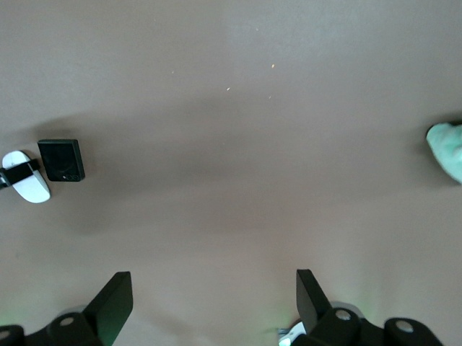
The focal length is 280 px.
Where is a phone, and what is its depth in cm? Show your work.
Location: (61, 160)
Endpoints: (57, 139), (65, 181)
Size in pixels = sqrt((65 - 57)**2 + (181 - 139)**2) = 43 px
Real size ~ 8.5 cm
Depth = focal length * real size / size in pixels = 280 * 8.5 / 43 = 55.3 cm
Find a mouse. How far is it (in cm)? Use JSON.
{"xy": [29, 189], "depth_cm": 57.1}
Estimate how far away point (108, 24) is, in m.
0.451
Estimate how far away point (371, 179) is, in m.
0.515
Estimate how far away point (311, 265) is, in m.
0.599
